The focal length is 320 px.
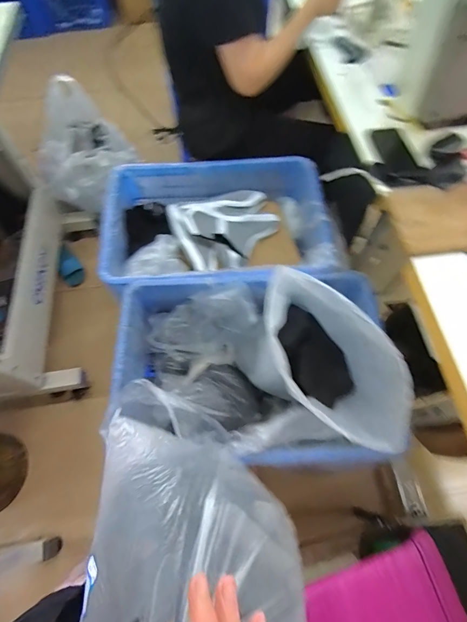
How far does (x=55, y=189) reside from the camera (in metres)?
1.413

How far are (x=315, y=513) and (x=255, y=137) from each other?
1.545 metres

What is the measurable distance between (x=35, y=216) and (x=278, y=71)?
1.050m

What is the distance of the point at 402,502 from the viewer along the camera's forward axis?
1.175 m

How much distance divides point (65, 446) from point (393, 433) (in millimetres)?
1431

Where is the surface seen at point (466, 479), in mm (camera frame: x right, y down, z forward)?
(919, 663, 1259)

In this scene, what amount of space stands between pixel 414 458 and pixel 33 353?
151.1 centimetres

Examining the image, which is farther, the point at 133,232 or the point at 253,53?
the point at 133,232

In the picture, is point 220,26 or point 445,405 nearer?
point 445,405

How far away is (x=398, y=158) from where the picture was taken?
736mm

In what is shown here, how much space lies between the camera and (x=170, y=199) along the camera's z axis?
1.113 m

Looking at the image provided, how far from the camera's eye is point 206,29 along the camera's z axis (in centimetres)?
99.9

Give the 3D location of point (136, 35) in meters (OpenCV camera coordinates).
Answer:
(-0.643, -1.825, 2.118)

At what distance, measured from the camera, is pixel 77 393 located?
1.384 metres

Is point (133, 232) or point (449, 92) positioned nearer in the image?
point (449, 92)

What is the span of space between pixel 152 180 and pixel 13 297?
64.2 centimetres

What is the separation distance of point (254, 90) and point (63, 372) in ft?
3.776

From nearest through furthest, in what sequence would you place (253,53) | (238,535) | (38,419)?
(238,535) → (253,53) → (38,419)

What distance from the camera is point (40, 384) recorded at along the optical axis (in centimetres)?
119.4

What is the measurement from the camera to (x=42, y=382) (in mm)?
1197

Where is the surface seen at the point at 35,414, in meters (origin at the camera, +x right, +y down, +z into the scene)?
(-0.888, 0.464, 1.433)

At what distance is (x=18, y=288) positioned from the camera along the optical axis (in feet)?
3.753

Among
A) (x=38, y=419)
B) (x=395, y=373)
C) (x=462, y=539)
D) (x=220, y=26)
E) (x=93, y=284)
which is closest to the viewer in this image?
(x=395, y=373)
